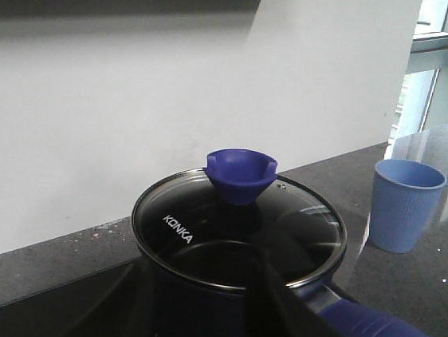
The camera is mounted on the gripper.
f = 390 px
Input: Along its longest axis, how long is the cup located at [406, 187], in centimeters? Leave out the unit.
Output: 12.0
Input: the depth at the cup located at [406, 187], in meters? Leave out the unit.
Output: 0.461
